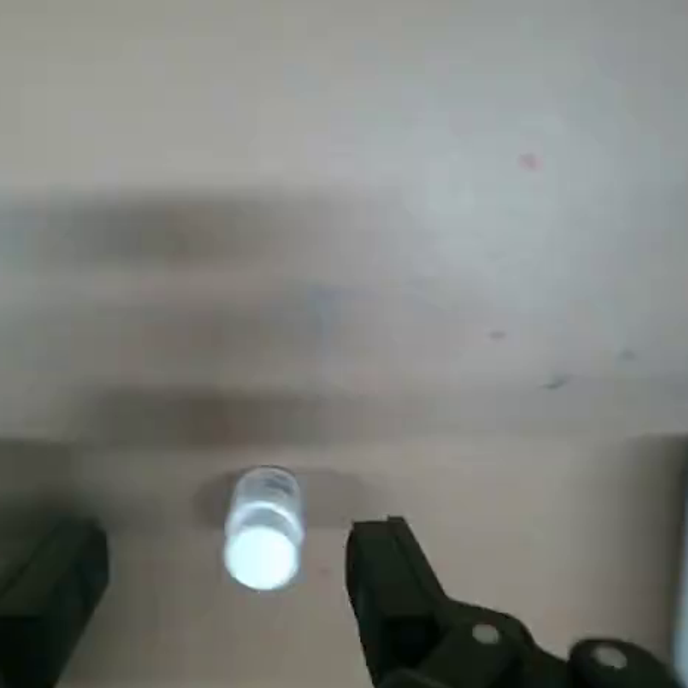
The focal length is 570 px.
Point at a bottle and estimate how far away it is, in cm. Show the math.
Pixel: (263, 530)
Opposite edges: (225, 528), (304, 528)
Size in pixels = 304 - 225 = 79 px
Real size ≈ 3.4 cm
Distance from the camera = focal length · real size / size in pixels = 570 · 3.4 / 79 = 24.5 cm
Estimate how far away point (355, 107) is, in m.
0.25
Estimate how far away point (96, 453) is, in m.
0.29
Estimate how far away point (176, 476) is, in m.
0.29
